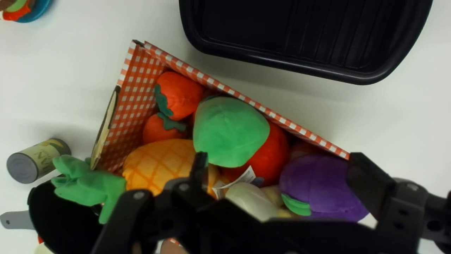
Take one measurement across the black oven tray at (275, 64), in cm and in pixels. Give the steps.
Actual size ≈ 24.0 cm
Edges: (190, 42), (415, 42)
Apparent size = 415 − 190 = 225 px
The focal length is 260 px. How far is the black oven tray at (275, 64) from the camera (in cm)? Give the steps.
Depth = focal length × actual size / apparent size = 260 × 24.0 / 225 = 27.7 cm
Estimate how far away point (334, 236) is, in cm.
8.8
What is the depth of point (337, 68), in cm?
28.7
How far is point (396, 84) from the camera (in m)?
0.306
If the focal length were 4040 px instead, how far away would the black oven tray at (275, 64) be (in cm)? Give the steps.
Depth = focal length × actual size / apparent size = 4040 × 24.0 / 225 = 430.9 cm
